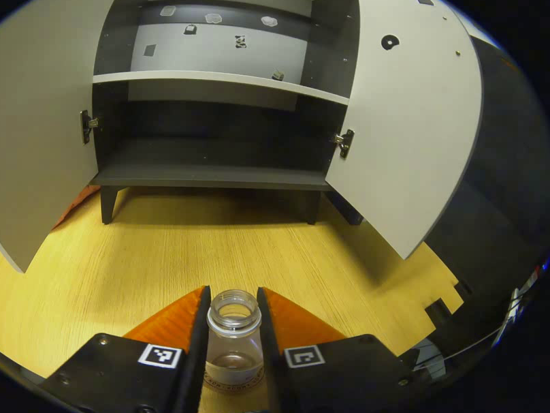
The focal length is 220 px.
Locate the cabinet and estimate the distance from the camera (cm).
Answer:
[214, 121], 53.2 cm

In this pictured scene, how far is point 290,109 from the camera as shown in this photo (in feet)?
1.875

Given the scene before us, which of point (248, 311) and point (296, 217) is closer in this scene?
point (248, 311)

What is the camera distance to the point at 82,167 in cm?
21.6

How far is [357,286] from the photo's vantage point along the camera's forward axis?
0.374m

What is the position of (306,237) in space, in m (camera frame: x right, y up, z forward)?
(0.070, -0.076, 0.467)

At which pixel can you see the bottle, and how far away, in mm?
(233,341), 95 mm

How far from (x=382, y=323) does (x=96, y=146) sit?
60.0 centimetres

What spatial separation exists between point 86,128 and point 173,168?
0.578 ft

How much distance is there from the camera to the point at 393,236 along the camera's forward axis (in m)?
0.272

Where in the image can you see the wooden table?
(125,272)

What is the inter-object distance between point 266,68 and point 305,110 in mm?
172

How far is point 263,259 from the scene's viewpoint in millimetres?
384

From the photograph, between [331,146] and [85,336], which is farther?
[331,146]

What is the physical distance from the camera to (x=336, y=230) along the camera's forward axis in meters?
0.514

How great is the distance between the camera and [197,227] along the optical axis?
410 millimetres

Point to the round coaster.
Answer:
[235,382]

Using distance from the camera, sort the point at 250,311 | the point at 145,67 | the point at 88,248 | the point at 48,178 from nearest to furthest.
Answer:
the point at 250,311 < the point at 48,178 < the point at 88,248 < the point at 145,67

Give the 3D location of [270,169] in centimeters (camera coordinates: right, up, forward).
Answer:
(-0.8, 8.4, 42.8)

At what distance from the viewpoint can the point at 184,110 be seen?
1.589ft

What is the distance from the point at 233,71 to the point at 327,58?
24.7cm
